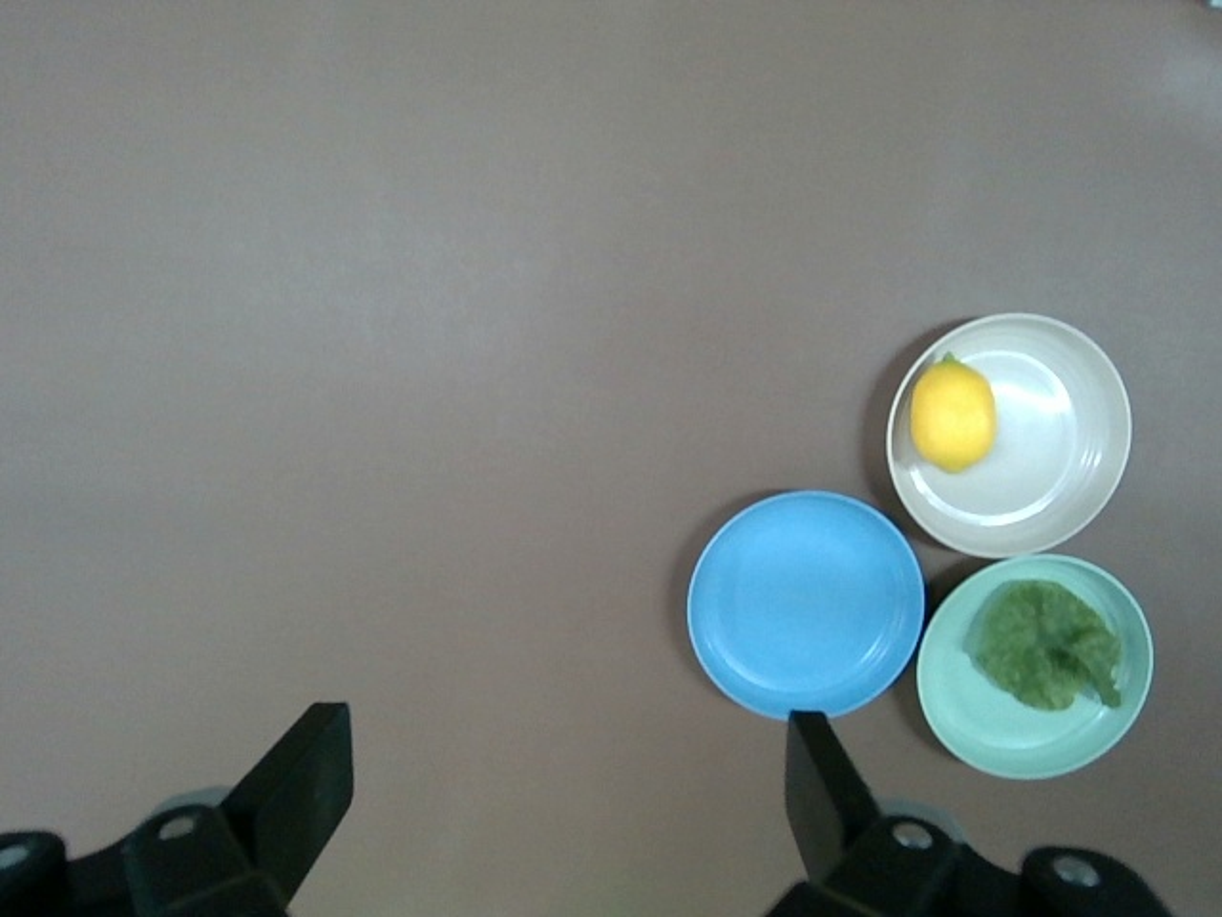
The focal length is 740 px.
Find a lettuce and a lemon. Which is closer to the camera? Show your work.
Lettuce: at (1043, 640), depth ~ 62.1 cm
Lemon: at (951, 413), depth ~ 55.1 cm
Depths: 55.1 < 62.1
Closer: lemon
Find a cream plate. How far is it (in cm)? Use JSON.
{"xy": [1058, 447], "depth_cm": 61.3}
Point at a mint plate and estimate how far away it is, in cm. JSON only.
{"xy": [993, 719], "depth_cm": 64.8}
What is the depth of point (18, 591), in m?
0.649
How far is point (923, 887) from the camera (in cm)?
9.4
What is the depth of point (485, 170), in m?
0.597
